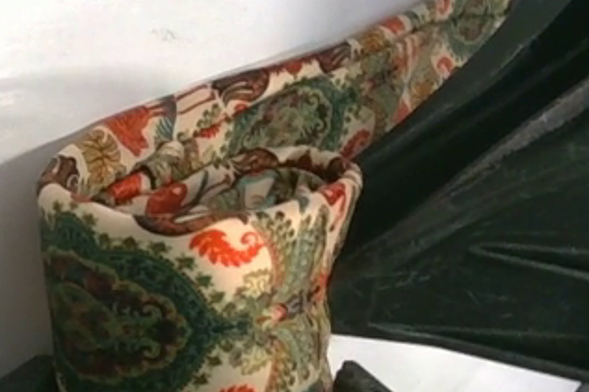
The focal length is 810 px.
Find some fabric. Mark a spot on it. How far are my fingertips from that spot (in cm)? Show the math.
Where the fingertips would meet: at (197, 372), depth ≈ 14.9 cm
Fabric: at (236, 138), depth ≈ 16.5 cm
Forward = object depth − fingertip depth = 16.5 − 14.9 = 1.6 cm
Right of the fingertips ≈ 0.8 cm
Down from the fingertips ≈ -4.6 cm
Distance = √(forward² + right² + down²) = √(1.6² + 0.8² + (-4.6)²) = 4.9 cm
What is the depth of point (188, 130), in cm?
15.5
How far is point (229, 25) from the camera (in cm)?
17.4
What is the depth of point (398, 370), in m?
0.277
